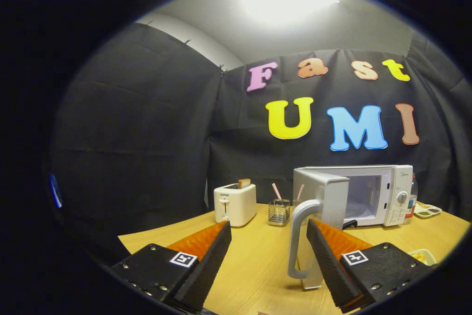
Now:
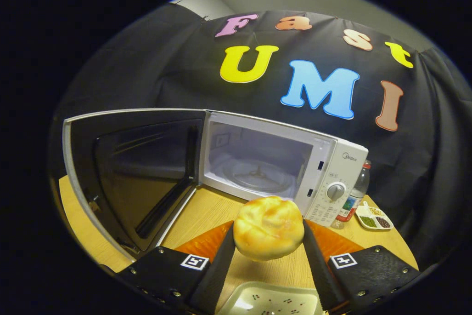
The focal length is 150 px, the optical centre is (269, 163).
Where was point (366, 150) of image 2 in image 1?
[411, 166]
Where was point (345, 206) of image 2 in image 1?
[408, 206]
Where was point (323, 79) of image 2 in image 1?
[356, 121]
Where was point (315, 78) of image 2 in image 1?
[350, 121]
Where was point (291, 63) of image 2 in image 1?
[328, 112]
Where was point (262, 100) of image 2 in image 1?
[314, 150]
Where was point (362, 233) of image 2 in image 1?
[422, 221]
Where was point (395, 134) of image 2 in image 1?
[419, 144]
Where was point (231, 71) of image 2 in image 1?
[280, 128]
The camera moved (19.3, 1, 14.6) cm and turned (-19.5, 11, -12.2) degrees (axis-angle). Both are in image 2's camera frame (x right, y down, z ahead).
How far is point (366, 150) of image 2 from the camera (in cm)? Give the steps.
Same point in image 1: (411, 166)
Lens distortion: too large to triangulate
Depth ~ 24.9 cm
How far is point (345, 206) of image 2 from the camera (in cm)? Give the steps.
Same point in image 1: (408, 206)
Lens distortion: too large to triangulate
Depth ~ 32.0 cm
